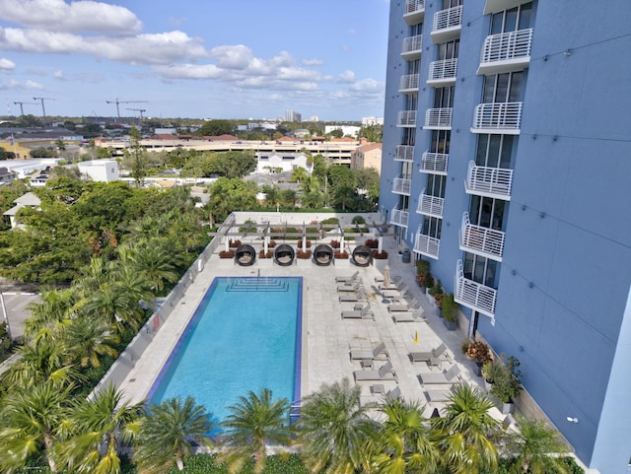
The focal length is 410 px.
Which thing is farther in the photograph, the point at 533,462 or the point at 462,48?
the point at 462,48

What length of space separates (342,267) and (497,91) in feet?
53.0

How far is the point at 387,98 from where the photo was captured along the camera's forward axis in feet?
109

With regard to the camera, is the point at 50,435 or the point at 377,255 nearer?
the point at 50,435

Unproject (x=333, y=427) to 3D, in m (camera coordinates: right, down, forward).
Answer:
(0.46, 4.76, 10.12)

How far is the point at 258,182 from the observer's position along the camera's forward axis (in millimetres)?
75250

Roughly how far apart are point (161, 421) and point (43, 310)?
8.74 meters

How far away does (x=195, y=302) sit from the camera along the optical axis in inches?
899

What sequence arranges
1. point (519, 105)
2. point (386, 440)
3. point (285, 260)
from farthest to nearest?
point (285, 260)
point (519, 105)
point (386, 440)

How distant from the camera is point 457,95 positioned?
18094 millimetres

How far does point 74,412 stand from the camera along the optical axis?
10352 millimetres

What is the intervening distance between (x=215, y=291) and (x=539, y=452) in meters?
18.8

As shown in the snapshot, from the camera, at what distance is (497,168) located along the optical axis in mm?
14922

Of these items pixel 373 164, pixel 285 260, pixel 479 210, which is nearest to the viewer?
pixel 479 210

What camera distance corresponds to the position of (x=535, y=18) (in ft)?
42.0

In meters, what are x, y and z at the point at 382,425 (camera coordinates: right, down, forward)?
(1.76, 4.98, 10.70)

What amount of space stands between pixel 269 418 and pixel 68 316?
9825mm

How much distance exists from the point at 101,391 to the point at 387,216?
2704 cm

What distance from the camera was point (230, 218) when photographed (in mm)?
38031

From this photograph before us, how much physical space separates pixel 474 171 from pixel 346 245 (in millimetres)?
18278

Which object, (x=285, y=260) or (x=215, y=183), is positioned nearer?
(x=285, y=260)

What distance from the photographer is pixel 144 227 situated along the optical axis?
26938 millimetres

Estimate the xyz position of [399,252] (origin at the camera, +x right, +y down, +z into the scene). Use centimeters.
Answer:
(638, 119, 3067)
